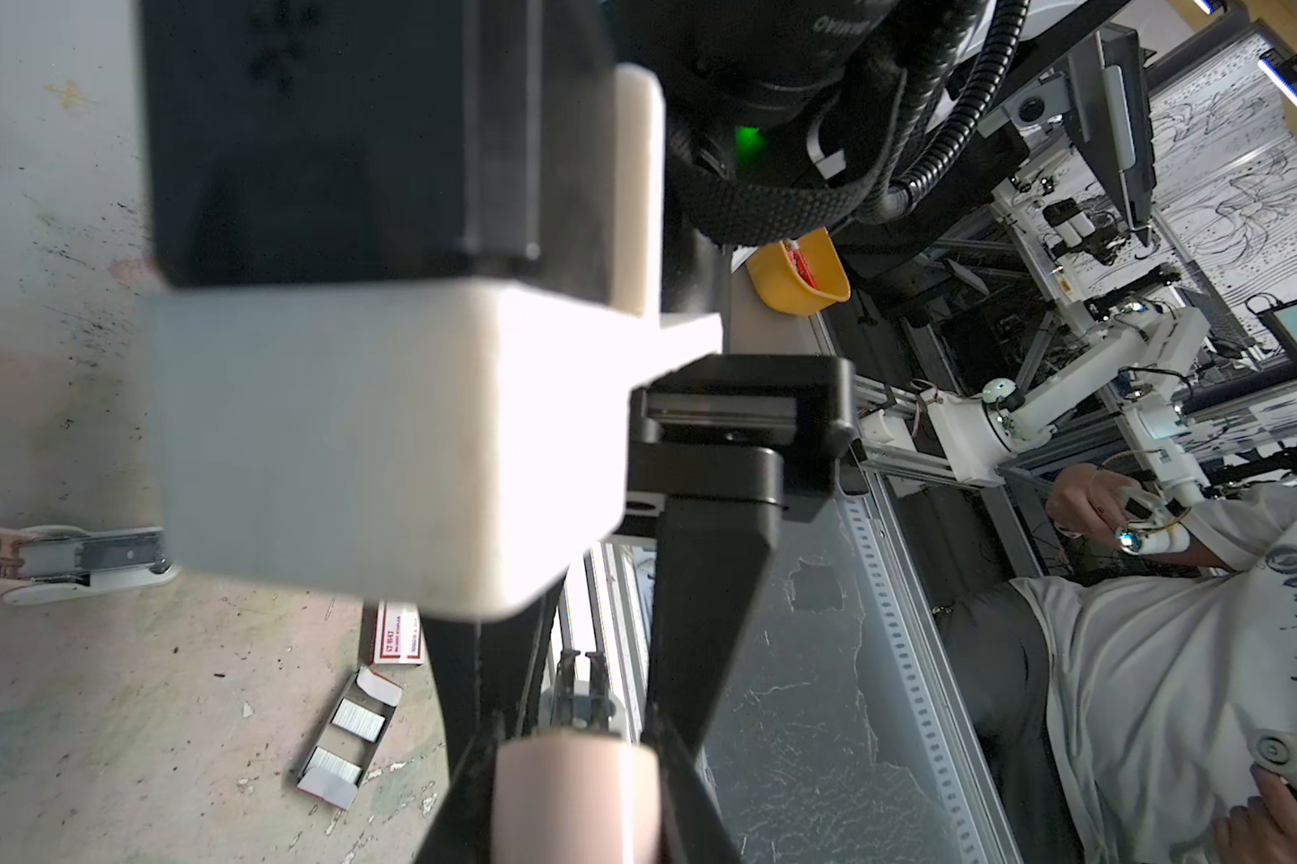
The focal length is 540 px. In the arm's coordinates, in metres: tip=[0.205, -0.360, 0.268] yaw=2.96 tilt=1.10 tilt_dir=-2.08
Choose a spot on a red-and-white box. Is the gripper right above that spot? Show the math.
Red-and-white box: at (399, 632)
Going straight down, the gripper lands at: (292, 765)
Offset right in the picture ~ 0.041 m
Offset up in the picture ~ 0.061 m
Picture right, in the arm's axes = (cos(yaw), sin(yaw)) = (cos(2.96), sin(2.96)) = (-0.984, 0.181)
Picture up, in the arm's axes = (-sin(yaw), cos(yaw)) = (-0.181, -0.984)
Move = offset right * picture right + offset up * picture up = 0.041 * (-0.984, 0.181) + 0.061 * (-0.181, -0.984) = (-0.051, -0.053) m
Target = tip + move = (0.205, -0.360) + (-0.051, -0.053) = (0.154, -0.413) m
Distance to move = sqrt((-0.051)**2 + (-0.053)**2) = 0.074 m
Lined up (within 0.02 m)? 0.074 >= 0.02, so no
